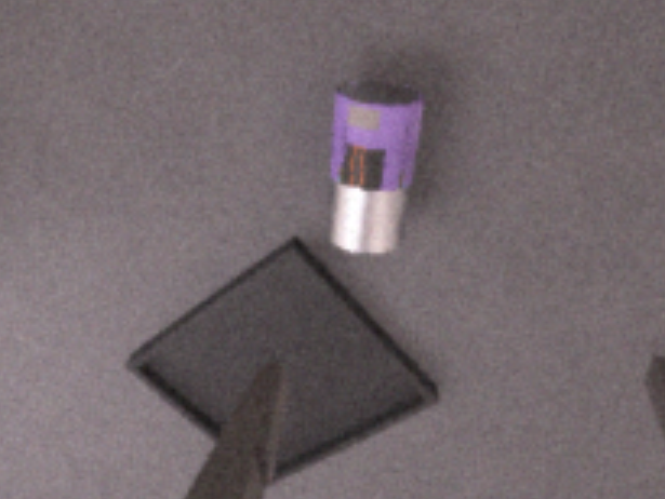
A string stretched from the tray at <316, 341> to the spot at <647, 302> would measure 16.6 cm.
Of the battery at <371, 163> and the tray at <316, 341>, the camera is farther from the tray.
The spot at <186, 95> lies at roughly 26.1 cm from the camera.
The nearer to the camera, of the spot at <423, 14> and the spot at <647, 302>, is the spot at <423, 14>.
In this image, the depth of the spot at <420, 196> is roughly 27.5 cm.
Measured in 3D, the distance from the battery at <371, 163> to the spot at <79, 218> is 15.0 cm.
